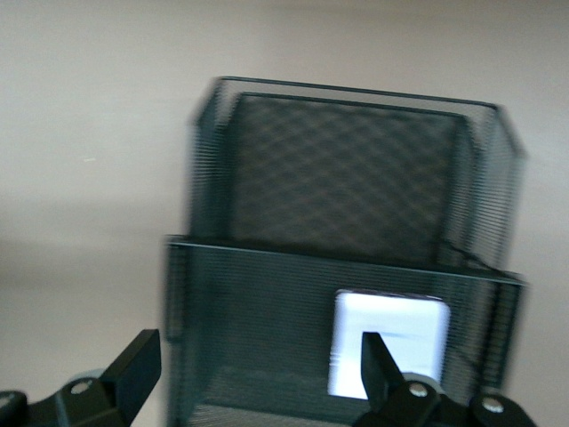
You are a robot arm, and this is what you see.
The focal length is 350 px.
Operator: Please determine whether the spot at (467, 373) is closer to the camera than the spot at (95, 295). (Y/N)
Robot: Y
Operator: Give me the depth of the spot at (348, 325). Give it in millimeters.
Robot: 254
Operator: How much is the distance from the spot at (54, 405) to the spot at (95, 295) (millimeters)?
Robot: 362
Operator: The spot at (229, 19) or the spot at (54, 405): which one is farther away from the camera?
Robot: spot at (229, 19)
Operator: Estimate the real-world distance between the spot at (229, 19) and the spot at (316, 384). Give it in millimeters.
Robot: 414
